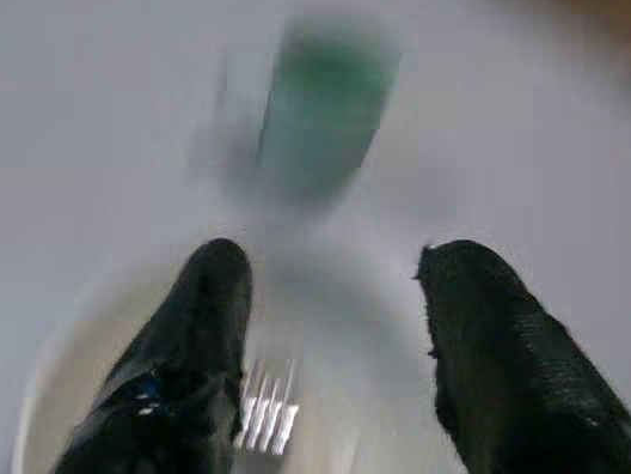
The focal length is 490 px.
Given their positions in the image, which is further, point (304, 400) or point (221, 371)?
point (304, 400)

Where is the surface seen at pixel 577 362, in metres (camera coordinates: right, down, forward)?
(0.034, 0.016, 0.063)

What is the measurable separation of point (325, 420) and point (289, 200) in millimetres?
139

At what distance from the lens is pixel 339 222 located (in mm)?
297

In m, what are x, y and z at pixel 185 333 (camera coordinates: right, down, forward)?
(-0.018, 0.013, 0.068)

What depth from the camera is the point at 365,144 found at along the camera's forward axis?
1.032 ft

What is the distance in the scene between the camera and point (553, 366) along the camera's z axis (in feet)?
0.205

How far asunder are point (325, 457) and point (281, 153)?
166mm

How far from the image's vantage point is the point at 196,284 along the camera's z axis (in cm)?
7.9

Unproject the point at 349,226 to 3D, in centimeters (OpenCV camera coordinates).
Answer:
(2.1, -0.6, 29.7)

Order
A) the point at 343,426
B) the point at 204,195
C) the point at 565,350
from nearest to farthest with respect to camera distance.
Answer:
the point at 565,350, the point at 343,426, the point at 204,195

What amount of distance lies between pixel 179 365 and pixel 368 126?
0.827 ft

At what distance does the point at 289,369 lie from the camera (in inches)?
8.27

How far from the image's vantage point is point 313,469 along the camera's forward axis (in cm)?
19.5

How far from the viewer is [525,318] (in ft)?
0.226

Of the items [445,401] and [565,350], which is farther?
[445,401]

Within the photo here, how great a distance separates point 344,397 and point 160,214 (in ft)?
0.478

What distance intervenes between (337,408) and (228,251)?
5.36 inches

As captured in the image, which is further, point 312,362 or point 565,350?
point 312,362

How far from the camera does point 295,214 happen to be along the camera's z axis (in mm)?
294

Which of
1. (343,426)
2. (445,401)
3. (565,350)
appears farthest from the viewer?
(343,426)

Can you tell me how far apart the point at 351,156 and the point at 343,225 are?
0.046 m

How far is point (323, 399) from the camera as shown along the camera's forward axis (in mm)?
208
